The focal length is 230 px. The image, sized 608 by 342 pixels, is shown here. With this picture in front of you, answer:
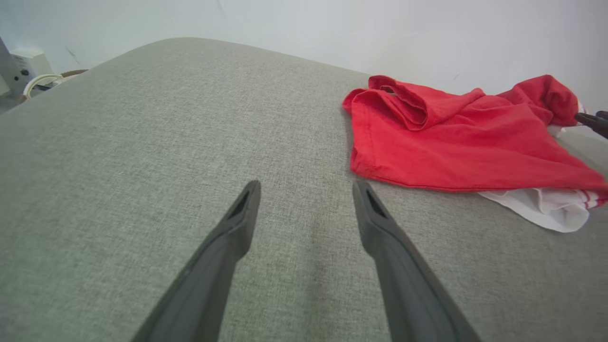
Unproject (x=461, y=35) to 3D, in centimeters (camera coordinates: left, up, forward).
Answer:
(-34.4, 31.5, 47.2)

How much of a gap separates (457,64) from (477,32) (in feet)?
0.229

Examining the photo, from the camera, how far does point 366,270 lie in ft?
0.457

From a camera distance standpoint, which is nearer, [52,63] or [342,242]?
[342,242]

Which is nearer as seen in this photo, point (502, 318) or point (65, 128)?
point (502, 318)

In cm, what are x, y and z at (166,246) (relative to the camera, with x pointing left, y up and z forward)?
(7.9, -3.7, 13.0)

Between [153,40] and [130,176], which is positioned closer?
[130,176]

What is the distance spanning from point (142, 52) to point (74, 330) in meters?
0.333

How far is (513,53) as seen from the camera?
0.478 m

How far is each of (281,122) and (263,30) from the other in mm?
416

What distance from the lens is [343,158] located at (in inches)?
7.61

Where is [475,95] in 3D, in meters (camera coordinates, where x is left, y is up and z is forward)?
(-0.229, 0.114, 0.293)

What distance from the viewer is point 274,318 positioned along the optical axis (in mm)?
119

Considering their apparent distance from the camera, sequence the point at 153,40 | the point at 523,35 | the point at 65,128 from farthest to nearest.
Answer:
1. the point at 153,40
2. the point at 523,35
3. the point at 65,128

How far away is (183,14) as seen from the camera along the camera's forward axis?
493 mm

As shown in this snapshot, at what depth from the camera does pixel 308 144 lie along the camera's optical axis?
199 mm

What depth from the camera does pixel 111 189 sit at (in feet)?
0.473

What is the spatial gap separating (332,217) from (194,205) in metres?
0.091

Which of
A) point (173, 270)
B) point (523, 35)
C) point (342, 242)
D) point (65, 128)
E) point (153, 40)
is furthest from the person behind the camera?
point (153, 40)

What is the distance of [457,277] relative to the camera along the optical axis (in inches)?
5.68

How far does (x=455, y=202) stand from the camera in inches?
7.17

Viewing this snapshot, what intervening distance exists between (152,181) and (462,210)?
9.10 inches

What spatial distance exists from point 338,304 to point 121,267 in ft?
0.395
